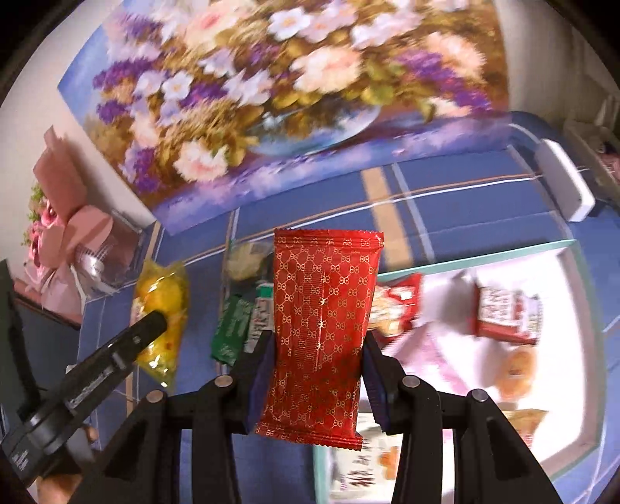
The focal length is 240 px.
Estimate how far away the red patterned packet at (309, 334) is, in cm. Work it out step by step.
Physical size: about 4.2 cm
Opposite edges: (275, 331), (362, 340)
Size in the image = sqrt((362 - 275)^2 + (340 - 331)^2) = 87 px
Distance from the camera = focal length * physical size / size in the image = 240 * 4.2 / 87 = 11.6 cm
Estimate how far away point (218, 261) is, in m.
0.311
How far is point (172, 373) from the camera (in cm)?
16.1
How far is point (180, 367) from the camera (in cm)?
26.0
